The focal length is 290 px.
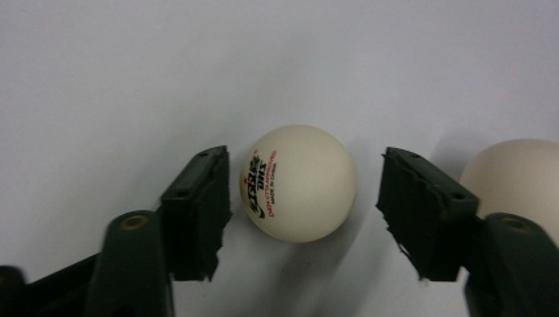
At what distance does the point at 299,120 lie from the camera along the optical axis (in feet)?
0.42

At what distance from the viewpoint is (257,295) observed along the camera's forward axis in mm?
105

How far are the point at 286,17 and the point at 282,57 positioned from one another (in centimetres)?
2.5

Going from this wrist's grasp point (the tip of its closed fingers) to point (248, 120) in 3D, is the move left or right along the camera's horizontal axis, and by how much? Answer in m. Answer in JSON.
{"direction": "left", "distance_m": 0.023}

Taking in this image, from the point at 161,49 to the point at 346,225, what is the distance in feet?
0.39

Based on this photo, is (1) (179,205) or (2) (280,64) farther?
(2) (280,64)

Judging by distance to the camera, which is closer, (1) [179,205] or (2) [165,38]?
(1) [179,205]

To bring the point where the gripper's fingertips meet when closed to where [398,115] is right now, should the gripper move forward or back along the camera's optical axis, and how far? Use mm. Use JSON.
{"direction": "forward", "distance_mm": 19}

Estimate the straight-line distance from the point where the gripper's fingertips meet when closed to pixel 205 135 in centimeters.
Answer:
4.7

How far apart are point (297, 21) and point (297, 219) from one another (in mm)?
109

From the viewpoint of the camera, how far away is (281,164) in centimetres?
8.3

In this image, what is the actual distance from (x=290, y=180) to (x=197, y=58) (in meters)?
0.09

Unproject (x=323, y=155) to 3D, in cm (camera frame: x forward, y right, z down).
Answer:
(8.6, 1.3, -0.1)

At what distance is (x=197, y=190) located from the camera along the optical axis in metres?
0.07

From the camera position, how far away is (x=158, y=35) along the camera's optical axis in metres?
0.14

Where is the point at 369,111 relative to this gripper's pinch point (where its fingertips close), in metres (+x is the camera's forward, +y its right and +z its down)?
(0.019, 0.032, -0.029)

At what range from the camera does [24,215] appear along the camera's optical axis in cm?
11.0

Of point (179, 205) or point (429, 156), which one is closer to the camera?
point (179, 205)

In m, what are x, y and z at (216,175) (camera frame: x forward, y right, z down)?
(0.081, -0.018, 0.005)

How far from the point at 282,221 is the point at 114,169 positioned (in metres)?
0.08

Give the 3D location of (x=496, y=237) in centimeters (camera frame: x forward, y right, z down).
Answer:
(5.8, 4.4, 1.6)

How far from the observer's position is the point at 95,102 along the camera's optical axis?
0.419ft

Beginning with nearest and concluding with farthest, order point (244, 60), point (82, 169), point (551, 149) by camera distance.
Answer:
1. point (551, 149)
2. point (82, 169)
3. point (244, 60)

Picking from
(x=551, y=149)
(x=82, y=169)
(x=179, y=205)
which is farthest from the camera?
(x=82, y=169)

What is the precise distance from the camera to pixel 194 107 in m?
0.13

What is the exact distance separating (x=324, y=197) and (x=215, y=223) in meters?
0.03

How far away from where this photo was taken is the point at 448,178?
0.07m
